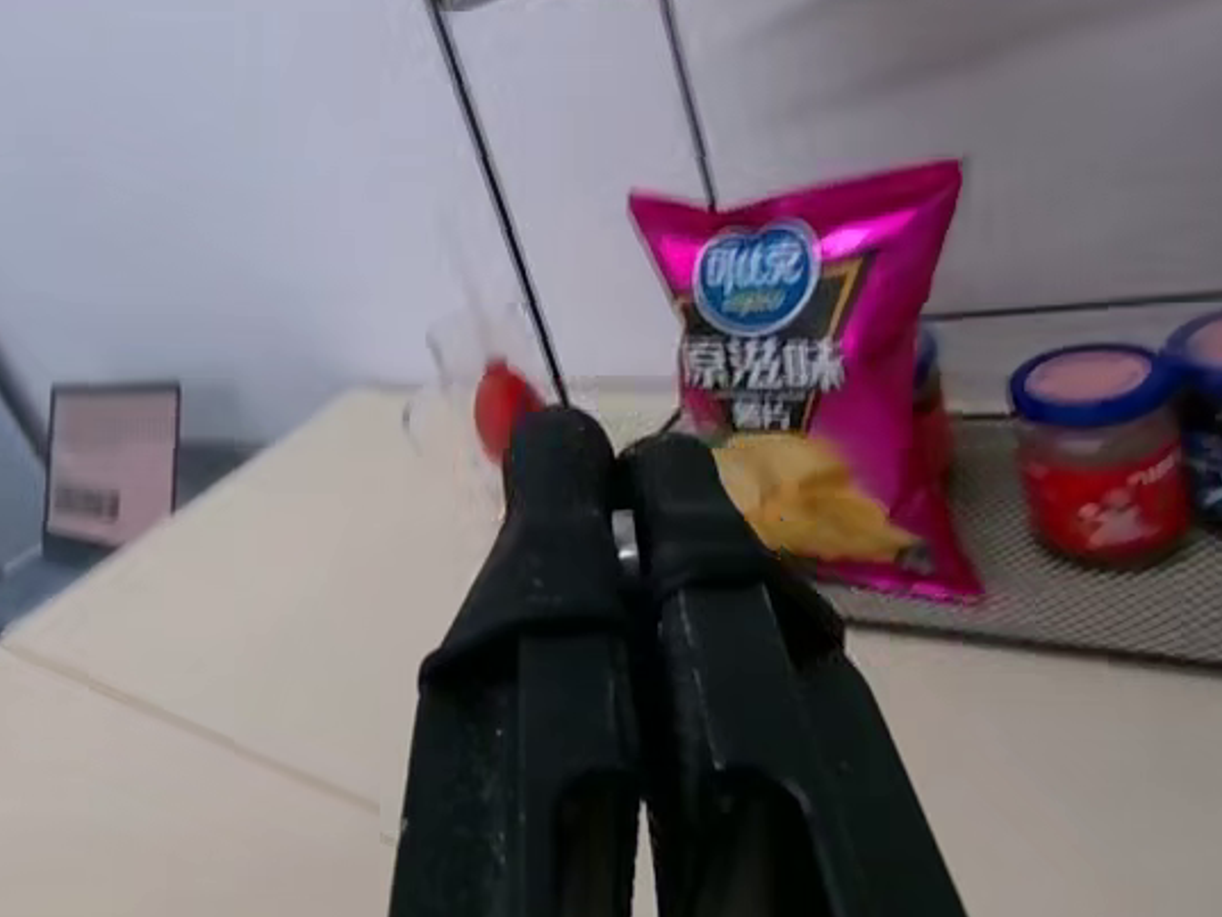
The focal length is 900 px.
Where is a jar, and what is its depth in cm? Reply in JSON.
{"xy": [1100, 456], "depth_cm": 35.0}
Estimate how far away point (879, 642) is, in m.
0.380
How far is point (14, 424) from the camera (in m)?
1.369
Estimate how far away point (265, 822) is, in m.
0.397
